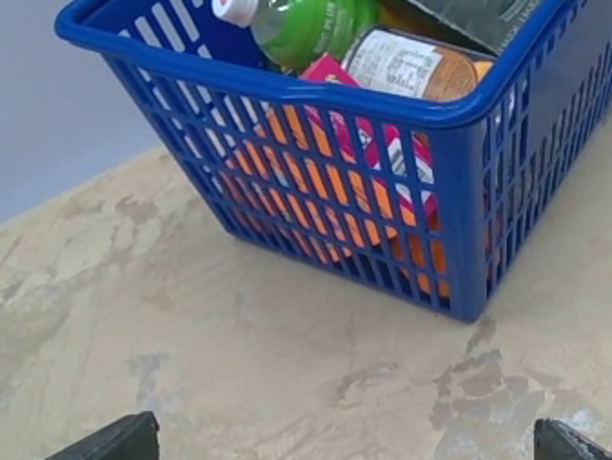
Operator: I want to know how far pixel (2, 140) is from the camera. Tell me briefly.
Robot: Roughly 678 mm.
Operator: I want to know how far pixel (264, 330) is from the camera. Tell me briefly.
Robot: Roughly 515 mm.
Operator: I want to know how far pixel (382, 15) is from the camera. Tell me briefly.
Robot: Roughly 476 mm.
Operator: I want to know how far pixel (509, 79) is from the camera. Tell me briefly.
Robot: Roughly 319 mm.
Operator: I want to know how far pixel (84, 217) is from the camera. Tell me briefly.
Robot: Roughly 661 mm.
